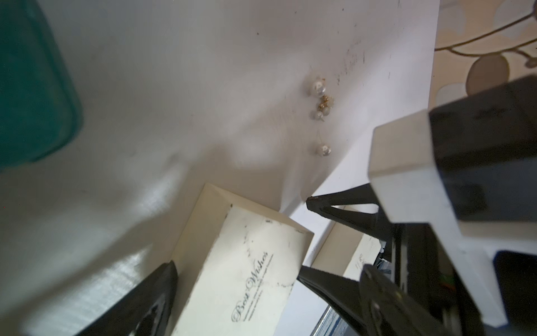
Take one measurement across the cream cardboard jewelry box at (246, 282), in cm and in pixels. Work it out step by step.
Actual size ≈ 7.9 cm
Opposite edges: (173, 252), (287, 299)
Apparent size = √((287 − 173)² + (299 − 252)²) = 123 px
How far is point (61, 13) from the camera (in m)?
0.063
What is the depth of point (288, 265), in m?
0.122
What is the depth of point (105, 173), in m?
0.081
